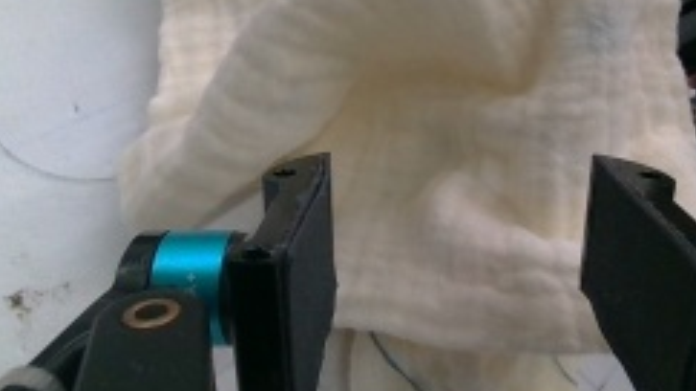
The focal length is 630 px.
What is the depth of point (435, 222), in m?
0.12
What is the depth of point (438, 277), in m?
0.12
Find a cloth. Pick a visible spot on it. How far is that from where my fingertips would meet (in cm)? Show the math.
Where the fingertips would meet: at (453, 216), depth ≈ 11.4 cm
Cloth: at (312, 53), depth ≈ 11.6 cm
Ahead = object depth - fingertip depth = 11.6 - 11.4 = 0.2 cm
Right of the fingertips ≈ -2.6 cm
Down from the fingertips ≈ -3.0 cm
Straight-line distance = √(ahead² + right² + down²) = √(0.2² + (-2.6)² + (-3.0)²) = 4.0 cm
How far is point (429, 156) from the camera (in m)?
0.13
